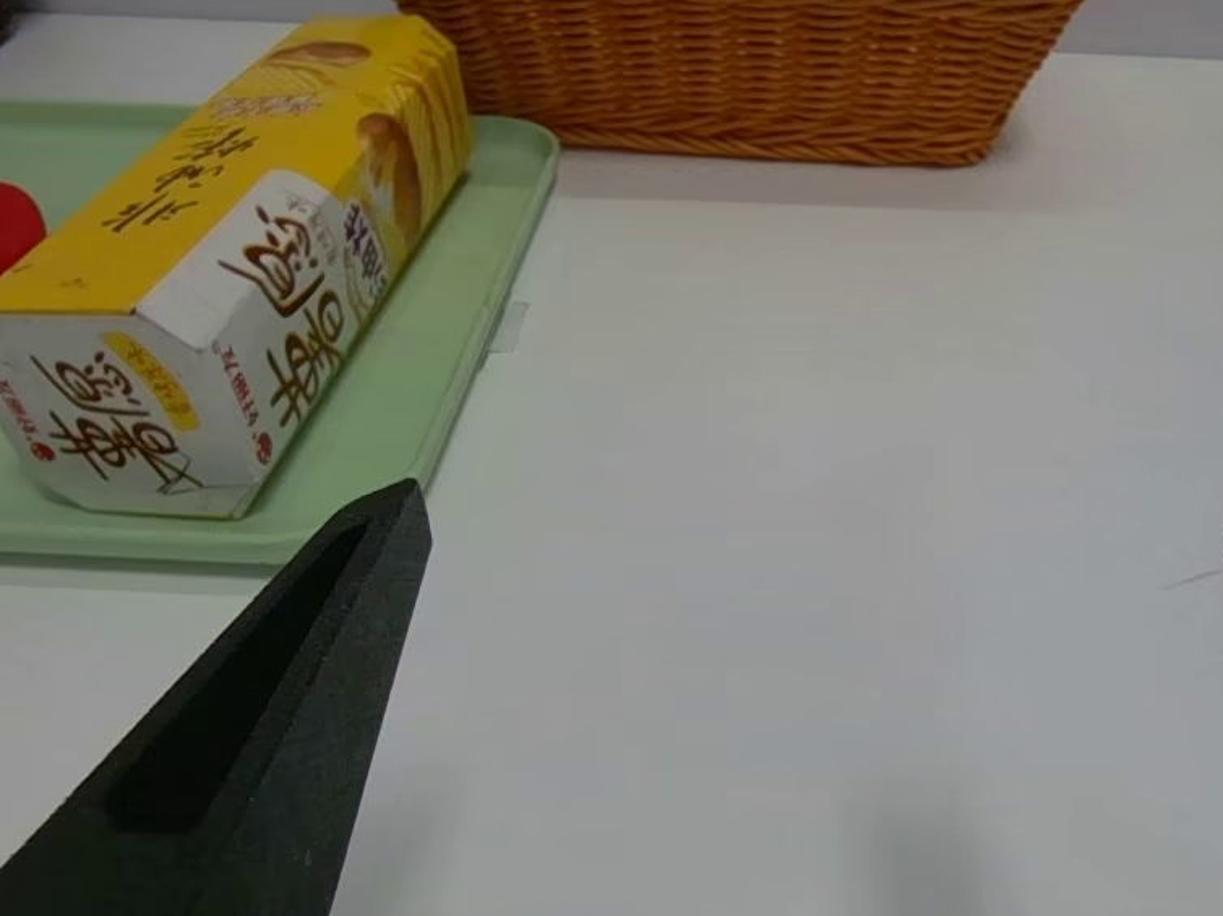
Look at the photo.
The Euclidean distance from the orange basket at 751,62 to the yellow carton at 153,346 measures 266 mm.
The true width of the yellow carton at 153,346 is 74 mm.
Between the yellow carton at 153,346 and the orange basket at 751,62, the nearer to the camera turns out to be the yellow carton.
